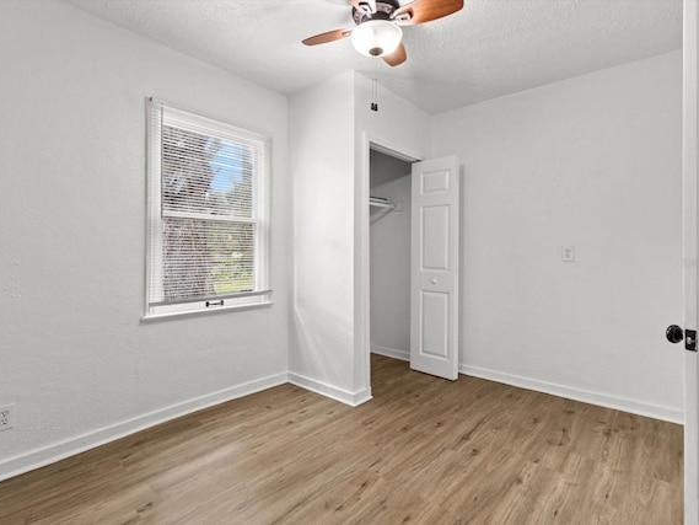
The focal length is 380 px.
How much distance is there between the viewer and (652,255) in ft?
9.26

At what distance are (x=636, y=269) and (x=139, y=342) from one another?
356 cm

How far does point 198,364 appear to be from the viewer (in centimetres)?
277

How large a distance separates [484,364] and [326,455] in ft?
6.56

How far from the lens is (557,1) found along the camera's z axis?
2.16 meters

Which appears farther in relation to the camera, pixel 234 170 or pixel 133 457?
pixel 234 170

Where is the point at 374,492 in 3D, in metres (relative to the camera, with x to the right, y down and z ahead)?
(0.12, 1.13, 1.88)

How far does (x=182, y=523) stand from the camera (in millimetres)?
1629

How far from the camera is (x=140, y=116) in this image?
244cm

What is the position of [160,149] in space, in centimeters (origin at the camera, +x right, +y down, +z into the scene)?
(-129, -77, 254)

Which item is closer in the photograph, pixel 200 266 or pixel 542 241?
pixel 200 266

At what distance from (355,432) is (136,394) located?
1457mm

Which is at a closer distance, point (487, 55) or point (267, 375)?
point (487, 55)

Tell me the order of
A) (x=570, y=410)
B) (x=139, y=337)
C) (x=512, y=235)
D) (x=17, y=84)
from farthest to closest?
(x=512, y=235)
(x=570, y=410)
(x=139, y=337)
(x=17, y=84)

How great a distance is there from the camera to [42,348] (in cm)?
204

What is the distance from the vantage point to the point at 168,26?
2.33 m

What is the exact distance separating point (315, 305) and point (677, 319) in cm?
263

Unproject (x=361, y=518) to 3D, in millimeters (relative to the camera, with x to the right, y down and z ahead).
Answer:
(52, 1139, 1695)

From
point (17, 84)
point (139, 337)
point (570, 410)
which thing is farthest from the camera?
point (570, 410)

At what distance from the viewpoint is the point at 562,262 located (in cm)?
320

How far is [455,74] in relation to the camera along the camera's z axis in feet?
9.94

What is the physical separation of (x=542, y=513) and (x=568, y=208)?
7.55 ft

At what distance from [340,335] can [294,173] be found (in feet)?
4.84
